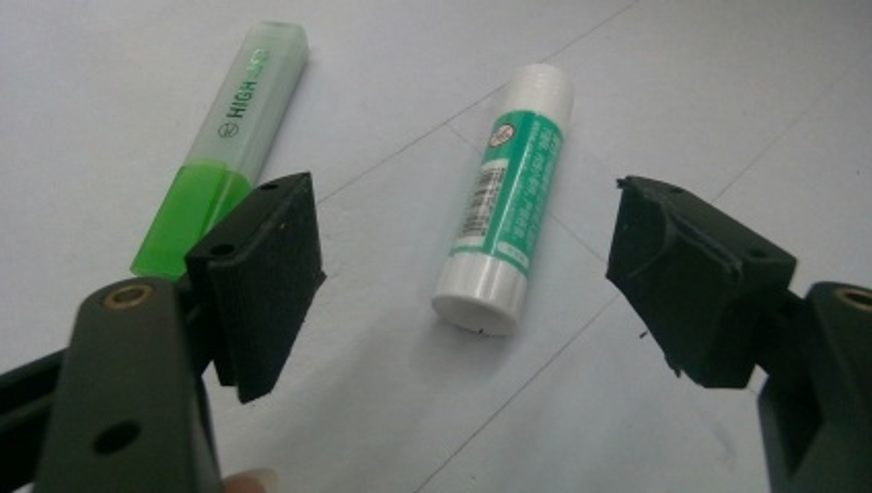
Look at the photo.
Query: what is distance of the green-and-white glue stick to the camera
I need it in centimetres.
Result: Around 13.1 centimeters
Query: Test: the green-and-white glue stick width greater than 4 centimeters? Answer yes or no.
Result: No
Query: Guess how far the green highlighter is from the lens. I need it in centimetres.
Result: Around 15.6 centimeters
